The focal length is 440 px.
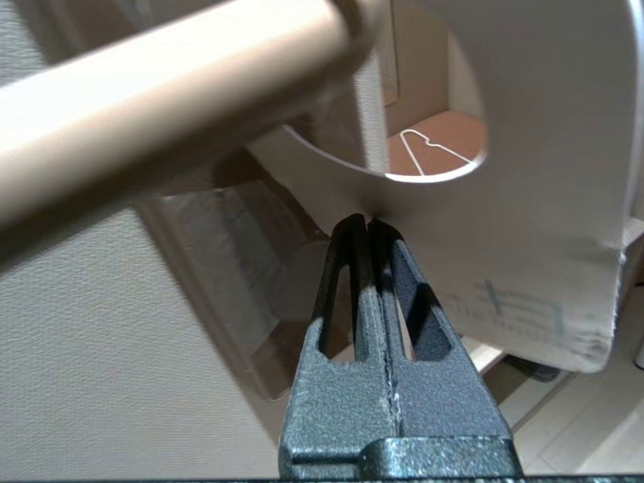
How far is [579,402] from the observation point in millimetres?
982

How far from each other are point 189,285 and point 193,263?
1.3 cm

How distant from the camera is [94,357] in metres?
0.148

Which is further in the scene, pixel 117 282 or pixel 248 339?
pixel 248 339

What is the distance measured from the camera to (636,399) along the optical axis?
96.4cm

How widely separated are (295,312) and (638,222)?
0.846 metres

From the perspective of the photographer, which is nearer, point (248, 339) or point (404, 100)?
point (248, 339)

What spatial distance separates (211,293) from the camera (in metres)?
0.157

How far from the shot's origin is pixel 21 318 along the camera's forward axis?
128mm

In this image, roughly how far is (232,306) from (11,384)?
2.82 inches

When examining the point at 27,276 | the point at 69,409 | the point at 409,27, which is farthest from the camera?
the point at 409,27

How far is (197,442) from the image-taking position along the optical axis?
0.198 metres

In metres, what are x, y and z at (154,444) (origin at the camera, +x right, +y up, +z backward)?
(-0.071, -0.086, -0.183)

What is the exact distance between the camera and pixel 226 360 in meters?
0.187

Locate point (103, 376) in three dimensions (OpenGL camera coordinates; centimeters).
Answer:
(-7.8, -4.8, -15.3)

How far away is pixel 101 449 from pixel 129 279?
75 millimetres

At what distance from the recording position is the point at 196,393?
18.5 cm

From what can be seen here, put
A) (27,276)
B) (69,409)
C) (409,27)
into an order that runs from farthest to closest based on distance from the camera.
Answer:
(409,27), (69,409), (27,276)

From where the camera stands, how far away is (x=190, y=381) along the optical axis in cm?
18.0

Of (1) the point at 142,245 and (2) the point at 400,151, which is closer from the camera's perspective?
(1) the point at 142,245

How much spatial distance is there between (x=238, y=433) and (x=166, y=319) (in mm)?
87

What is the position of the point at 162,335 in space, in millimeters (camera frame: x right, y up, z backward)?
(-60, -35, -162)
